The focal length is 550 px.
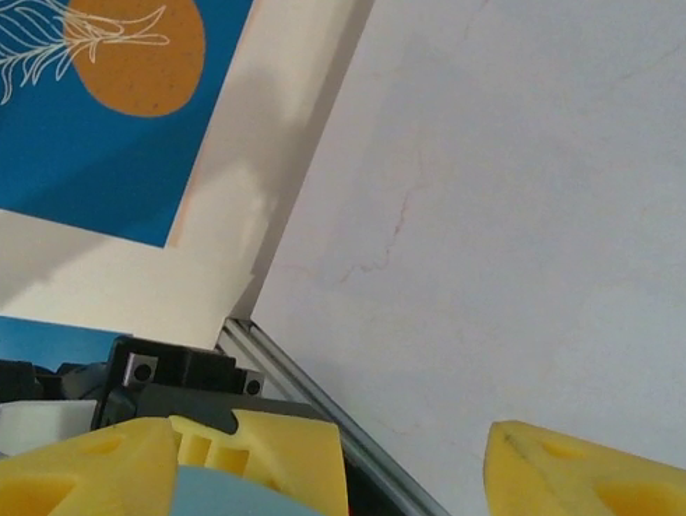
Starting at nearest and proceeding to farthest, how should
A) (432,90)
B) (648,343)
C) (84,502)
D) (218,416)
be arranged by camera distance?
(84,502)
(218,416)
(648,343)
(432,90)

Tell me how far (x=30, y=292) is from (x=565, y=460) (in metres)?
0.682

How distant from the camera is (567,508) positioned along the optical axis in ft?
0.215

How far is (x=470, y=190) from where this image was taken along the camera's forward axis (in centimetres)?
51.3

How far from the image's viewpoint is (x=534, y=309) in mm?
439

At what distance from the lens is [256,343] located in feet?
2.365

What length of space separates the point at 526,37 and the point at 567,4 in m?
0.042

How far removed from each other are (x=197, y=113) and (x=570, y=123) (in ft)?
1.422

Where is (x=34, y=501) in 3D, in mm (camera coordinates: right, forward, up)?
(-41, 71, -32)

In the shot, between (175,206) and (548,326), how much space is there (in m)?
0.474

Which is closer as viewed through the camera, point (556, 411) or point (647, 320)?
point (647, 320)

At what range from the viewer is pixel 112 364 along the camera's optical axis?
0.187 metres

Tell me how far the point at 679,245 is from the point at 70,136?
0.591 metres

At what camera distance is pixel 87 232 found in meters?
0.645

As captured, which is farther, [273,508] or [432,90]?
[432,90]

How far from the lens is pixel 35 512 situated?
2.79 inches

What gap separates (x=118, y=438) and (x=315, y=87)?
2.374 feet

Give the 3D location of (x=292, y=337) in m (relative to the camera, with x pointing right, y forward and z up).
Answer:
(-0.062, 0.668, -0.097)

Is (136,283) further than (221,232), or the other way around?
(221,232)

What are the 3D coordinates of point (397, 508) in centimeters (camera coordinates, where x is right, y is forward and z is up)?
(4.8, 49.4, -22.3)

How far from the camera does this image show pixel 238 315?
0.803 metres

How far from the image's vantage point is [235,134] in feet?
2.330

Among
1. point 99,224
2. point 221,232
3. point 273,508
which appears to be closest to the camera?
point 273,508
